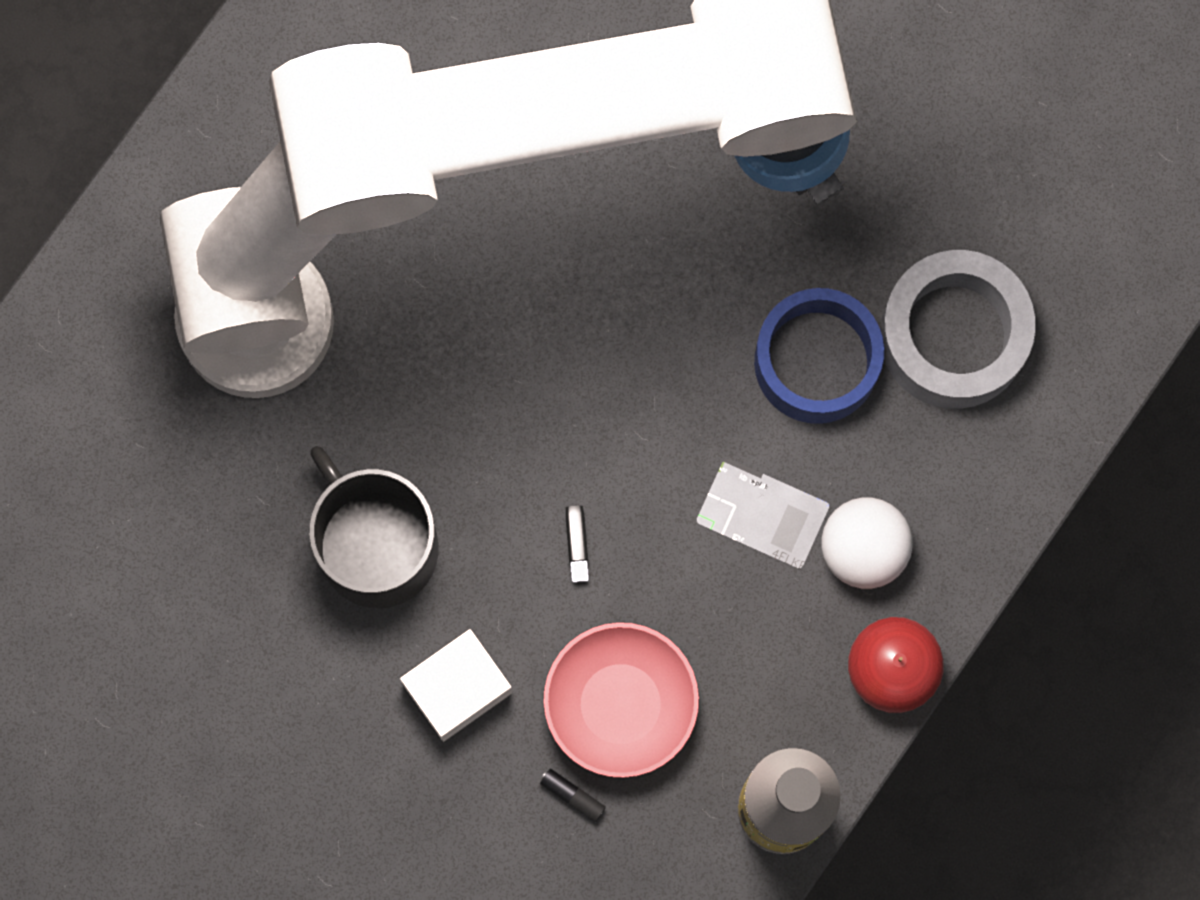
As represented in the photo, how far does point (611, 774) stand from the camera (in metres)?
2.603

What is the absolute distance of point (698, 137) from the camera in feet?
8.929

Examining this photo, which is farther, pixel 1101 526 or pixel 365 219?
pixel 1101 526

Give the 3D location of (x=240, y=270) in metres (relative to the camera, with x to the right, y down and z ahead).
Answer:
(-0.242, -0.121, 2.417)

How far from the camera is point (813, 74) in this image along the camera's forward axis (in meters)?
2.259

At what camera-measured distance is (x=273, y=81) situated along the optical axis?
2.228 meters

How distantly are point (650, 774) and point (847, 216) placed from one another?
1.465 feet

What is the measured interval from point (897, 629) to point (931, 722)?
77.8 centimetres

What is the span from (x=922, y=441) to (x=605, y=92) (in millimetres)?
548

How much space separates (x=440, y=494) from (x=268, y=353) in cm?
16.5

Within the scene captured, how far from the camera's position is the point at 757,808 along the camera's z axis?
2.491 metres

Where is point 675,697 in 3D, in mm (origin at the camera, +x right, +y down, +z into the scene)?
(55, 182, 2637)

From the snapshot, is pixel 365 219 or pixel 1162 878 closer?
pixel 365 219

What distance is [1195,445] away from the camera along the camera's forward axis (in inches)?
134.26

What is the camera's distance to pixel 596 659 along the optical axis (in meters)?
2.645

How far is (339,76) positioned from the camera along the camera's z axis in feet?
7.218

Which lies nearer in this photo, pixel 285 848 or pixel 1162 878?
pixel 285 848
